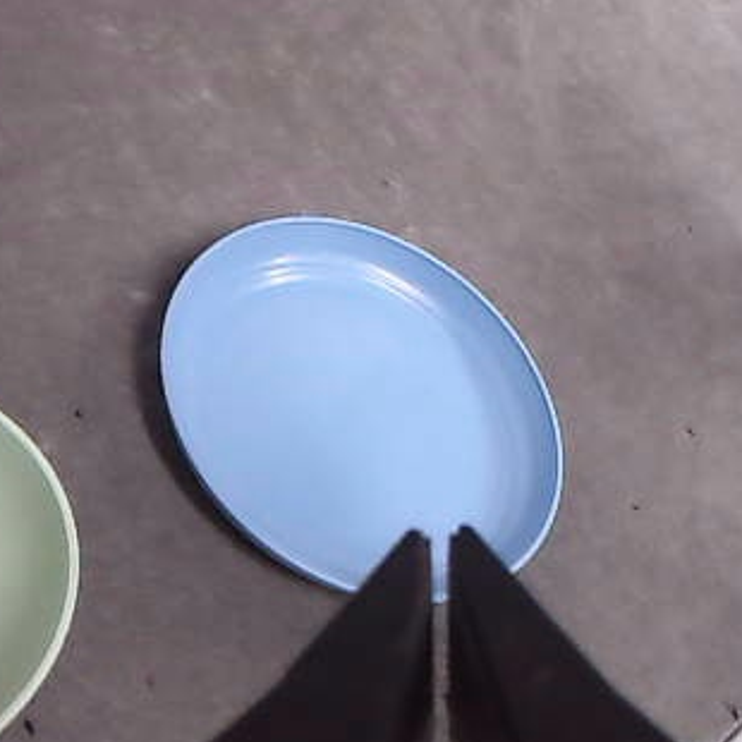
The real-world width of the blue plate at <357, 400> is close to 8 inches.
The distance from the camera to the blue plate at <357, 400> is 20 inches.
